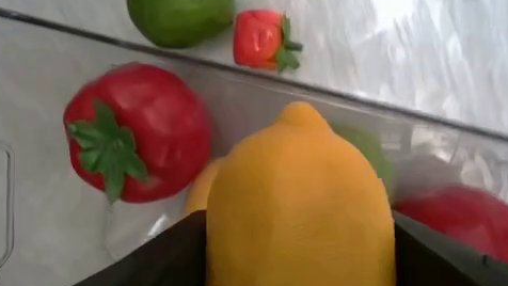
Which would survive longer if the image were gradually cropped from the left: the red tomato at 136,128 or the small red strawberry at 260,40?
the small red strawberry
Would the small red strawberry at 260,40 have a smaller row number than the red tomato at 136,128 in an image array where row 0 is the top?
yes
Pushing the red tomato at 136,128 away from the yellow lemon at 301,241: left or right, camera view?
left
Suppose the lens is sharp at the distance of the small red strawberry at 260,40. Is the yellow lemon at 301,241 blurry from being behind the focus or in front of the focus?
in front of the focus
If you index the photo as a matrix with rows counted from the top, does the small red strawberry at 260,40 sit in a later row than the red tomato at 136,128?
no
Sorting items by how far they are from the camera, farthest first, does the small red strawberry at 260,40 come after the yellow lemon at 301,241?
no
